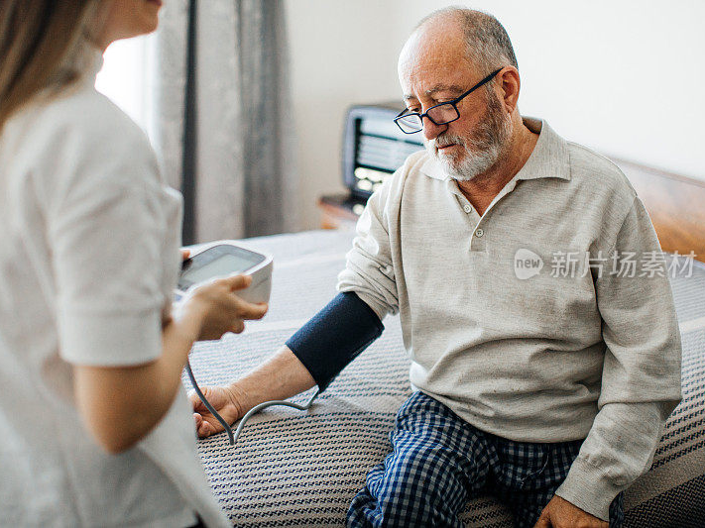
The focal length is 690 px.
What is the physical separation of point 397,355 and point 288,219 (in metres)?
1.56

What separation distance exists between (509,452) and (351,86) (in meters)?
2.29

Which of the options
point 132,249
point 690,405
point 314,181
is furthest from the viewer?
point 314,181

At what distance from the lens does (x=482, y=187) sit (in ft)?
4.15

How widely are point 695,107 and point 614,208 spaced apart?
1002 millimetres

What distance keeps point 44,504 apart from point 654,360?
0.92 m

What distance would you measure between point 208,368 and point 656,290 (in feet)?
2.92

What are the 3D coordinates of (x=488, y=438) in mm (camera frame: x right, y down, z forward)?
(241, 309, 1228)

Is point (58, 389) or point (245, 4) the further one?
point (245, 4)

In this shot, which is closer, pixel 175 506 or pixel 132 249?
pixel 132 249

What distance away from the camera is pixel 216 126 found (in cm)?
271

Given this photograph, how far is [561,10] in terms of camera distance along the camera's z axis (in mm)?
2223

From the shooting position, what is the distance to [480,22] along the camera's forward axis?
1.21 metres

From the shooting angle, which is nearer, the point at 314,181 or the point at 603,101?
the point at 603,101

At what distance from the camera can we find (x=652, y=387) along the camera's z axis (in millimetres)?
1143

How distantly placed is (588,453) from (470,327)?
0.92 ft

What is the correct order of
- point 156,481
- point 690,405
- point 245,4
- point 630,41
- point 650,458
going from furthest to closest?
point 245,4, point 630,41, point 690,405, point 650,458, point 156,481

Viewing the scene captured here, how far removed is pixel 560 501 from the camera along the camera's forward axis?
1.12m

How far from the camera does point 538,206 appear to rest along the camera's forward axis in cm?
121

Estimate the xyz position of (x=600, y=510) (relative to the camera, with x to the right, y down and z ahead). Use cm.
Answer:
(39, 39, 110)

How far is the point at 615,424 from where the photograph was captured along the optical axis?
1.13 metres

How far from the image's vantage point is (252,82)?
9.31 feet

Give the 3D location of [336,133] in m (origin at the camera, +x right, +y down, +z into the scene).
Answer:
(-0.07, -0.61, 3.24)
